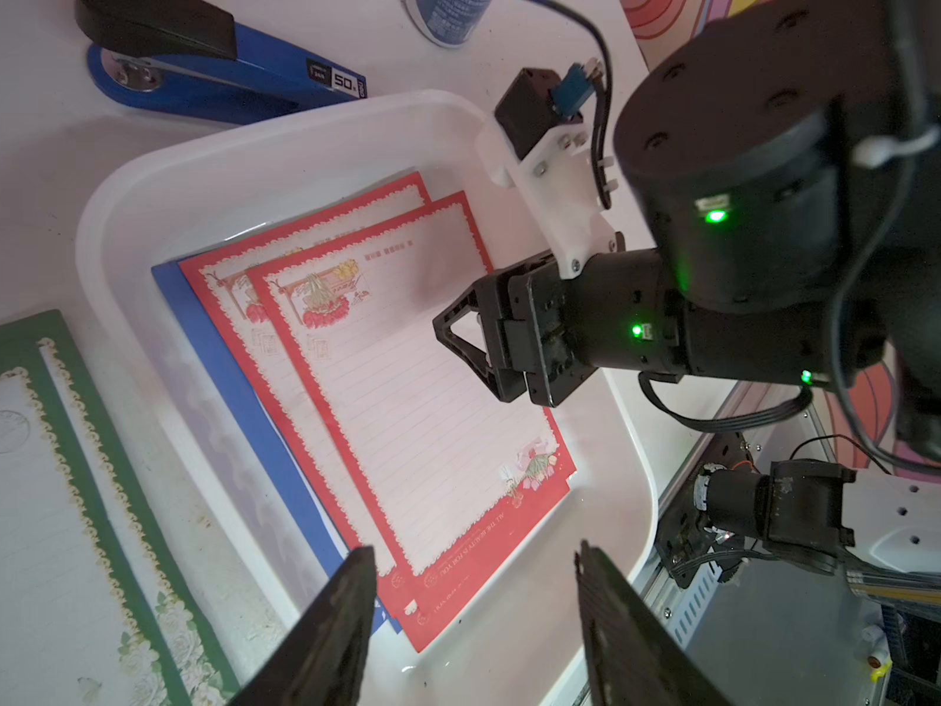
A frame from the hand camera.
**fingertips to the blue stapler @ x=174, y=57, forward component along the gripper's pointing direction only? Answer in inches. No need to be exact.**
8 in

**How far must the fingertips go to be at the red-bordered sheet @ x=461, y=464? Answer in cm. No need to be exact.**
21 cm

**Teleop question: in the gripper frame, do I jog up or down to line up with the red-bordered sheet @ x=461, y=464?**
down

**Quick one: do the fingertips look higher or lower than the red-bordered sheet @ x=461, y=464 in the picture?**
lower

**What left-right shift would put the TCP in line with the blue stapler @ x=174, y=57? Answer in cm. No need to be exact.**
left 16 cm

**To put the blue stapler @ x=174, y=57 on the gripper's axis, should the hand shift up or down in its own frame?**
up

